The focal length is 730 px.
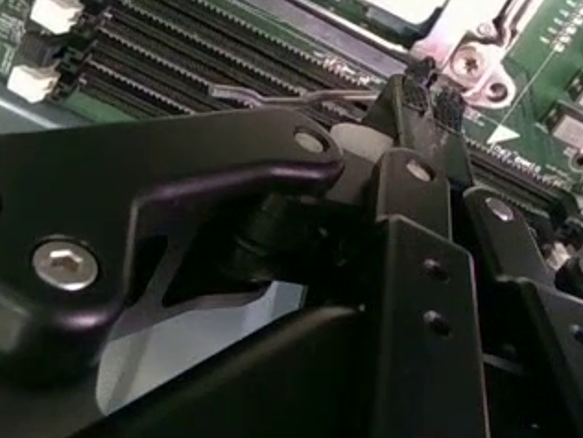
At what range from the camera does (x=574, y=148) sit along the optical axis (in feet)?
0.634

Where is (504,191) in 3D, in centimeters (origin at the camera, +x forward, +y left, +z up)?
(20.0, -6.0, 0.8)

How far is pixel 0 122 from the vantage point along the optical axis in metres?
0.194

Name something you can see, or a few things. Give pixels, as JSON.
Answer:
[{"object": "thin silver wire locking lever", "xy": [286, 97]}]

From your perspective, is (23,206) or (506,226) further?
(506,226)

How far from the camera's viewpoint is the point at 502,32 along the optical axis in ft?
0.566

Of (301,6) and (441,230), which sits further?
(301,6)

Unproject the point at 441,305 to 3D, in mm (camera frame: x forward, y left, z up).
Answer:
(88, -18, -10)

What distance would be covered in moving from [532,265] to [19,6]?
14.6 centimetres

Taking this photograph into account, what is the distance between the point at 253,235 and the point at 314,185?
12 millimetres

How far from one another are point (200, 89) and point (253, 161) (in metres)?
0.096

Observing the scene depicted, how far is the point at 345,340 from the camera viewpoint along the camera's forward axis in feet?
0.289

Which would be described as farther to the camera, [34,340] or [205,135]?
[205,135]

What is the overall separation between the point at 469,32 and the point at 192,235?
0.342ft

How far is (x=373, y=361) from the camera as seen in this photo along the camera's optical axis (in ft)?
0.255

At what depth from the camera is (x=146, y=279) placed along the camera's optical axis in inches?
3.86

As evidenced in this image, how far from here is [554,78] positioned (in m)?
0.183

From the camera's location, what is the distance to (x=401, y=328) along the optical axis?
8.2 cm
